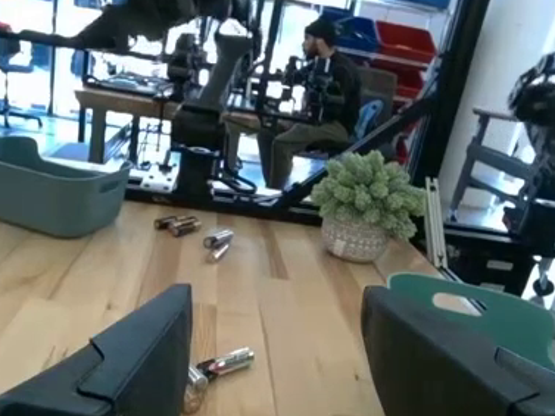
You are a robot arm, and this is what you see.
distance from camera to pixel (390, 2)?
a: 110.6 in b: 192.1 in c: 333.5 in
a: 110.6 in
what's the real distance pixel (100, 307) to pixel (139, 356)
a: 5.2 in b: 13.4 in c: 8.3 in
b: 13.4 in
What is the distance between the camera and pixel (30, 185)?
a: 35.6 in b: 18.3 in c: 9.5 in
b: 18.3 in
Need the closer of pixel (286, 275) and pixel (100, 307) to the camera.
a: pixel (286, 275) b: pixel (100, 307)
b: pixel (100, 307)
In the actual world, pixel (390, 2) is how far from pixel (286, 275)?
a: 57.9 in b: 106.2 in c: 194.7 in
b: 106.2 in
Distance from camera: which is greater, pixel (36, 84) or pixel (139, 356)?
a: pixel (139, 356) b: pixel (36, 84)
b: pixel (36, 84)
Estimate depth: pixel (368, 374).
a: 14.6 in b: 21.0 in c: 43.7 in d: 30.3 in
a: 14.6 in
